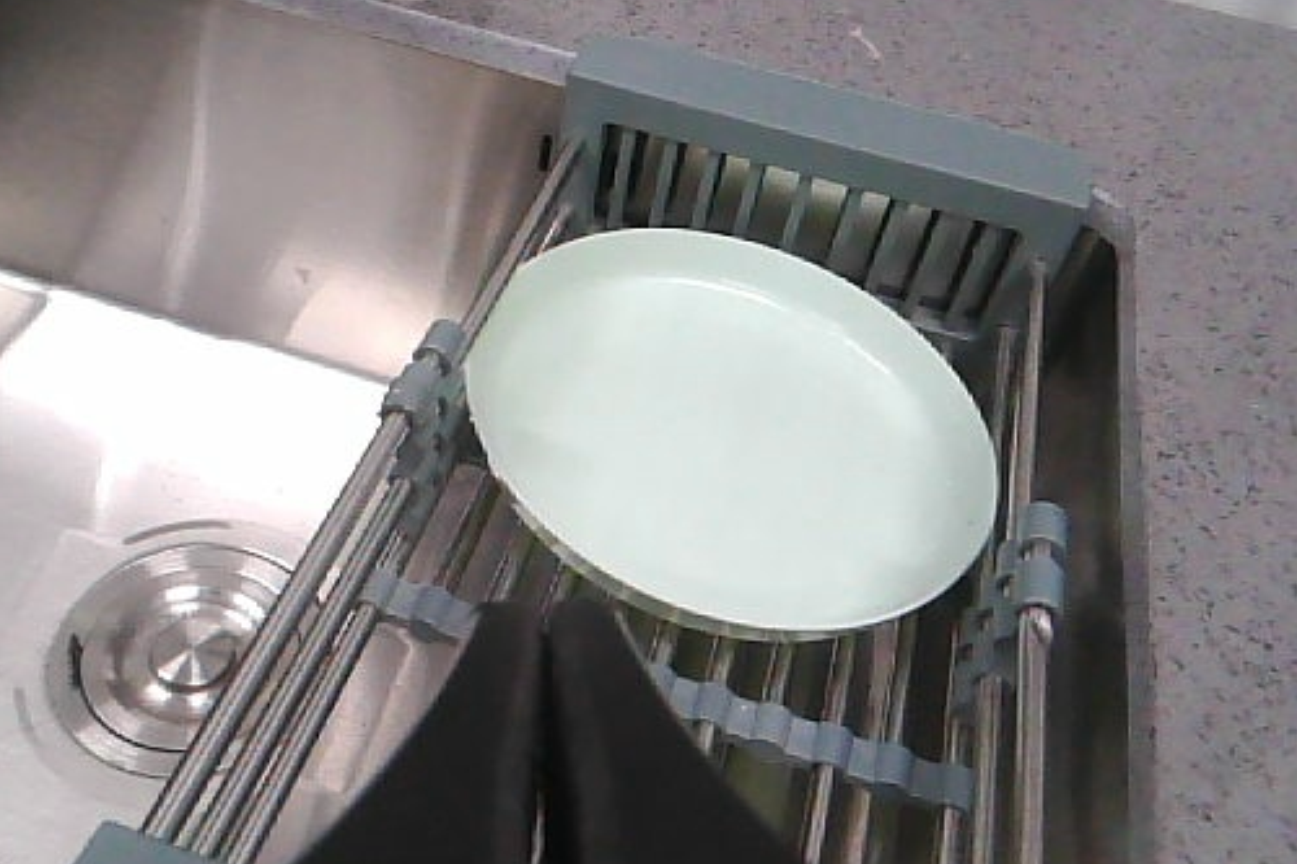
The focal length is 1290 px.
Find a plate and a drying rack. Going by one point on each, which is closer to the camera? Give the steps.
Plate: pixel (735, 439), depth ~ 43.2 cm
Drying rack: pixel (891, 745), depth ~ 36.2 cm
Comparison: 36.2 < 43.2
Closer: drying rack
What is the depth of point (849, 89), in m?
0.48
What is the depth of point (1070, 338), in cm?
42.7
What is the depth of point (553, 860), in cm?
9.9
